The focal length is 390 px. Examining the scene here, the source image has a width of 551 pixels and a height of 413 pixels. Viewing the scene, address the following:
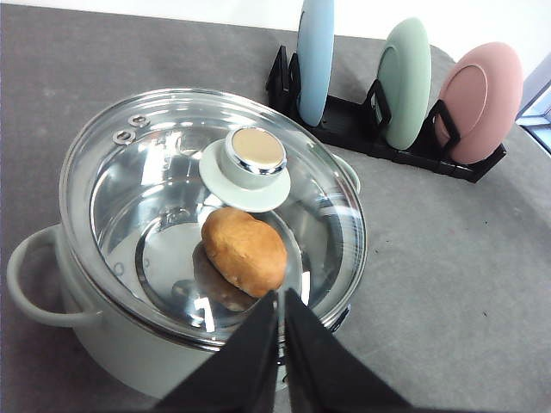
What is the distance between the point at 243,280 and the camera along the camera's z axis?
348 millimetres

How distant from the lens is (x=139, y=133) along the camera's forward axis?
332 millimetres

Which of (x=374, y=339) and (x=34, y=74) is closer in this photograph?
(x=374, y=339)

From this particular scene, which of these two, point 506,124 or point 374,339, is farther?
point 506,124

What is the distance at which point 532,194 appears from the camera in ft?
2.58

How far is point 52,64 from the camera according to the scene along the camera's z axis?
0.55 metres

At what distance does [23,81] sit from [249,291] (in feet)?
1.38

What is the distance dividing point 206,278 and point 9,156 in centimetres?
26.6

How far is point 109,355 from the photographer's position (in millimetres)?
287

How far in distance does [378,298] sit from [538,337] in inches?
9.77

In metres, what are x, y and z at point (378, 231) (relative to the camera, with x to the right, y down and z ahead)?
(0.132, 0.036, 0.565)

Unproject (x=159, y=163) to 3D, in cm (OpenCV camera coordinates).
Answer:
(-11.8, -4.0, 36.3)

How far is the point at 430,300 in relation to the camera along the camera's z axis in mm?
515

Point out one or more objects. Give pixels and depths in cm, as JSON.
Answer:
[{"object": "pink plate", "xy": [482, 98], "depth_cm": 61.6}, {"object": "black rack", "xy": [353, 129], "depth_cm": 69.5}]

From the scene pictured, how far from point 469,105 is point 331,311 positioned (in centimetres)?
50.7

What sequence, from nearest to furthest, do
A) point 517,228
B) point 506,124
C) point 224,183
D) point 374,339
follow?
point 224,183
point 374,339
point 506,124
point 517,228

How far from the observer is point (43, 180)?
0.43 metres

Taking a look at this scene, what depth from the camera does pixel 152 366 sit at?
0.27 m
